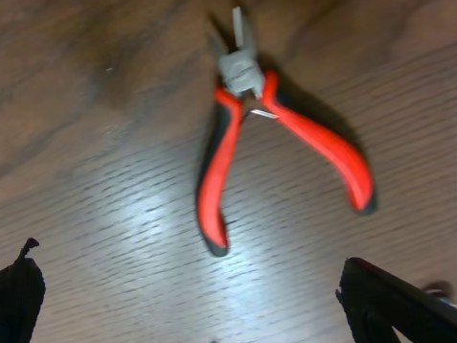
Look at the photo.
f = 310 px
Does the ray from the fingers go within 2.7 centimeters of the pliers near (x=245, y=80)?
No.
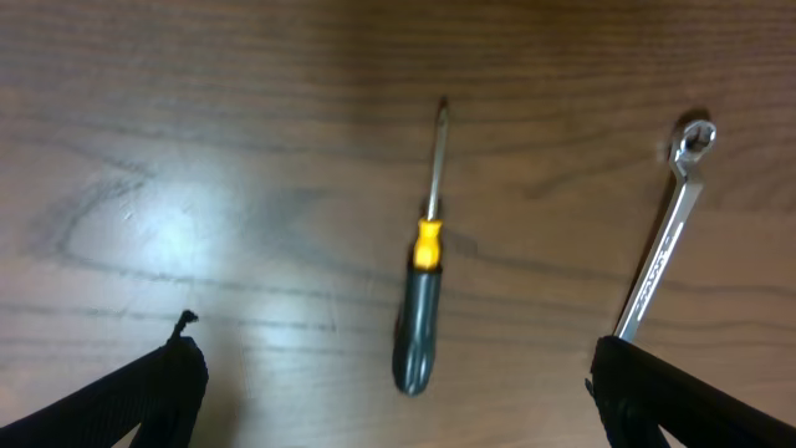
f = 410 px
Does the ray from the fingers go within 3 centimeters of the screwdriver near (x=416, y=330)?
No.
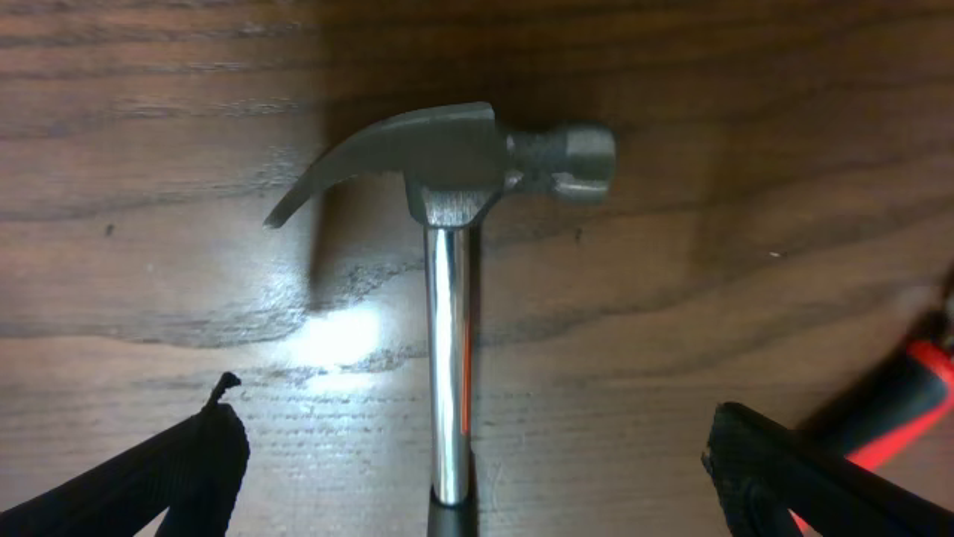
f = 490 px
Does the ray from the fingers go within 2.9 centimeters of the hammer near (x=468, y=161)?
No.
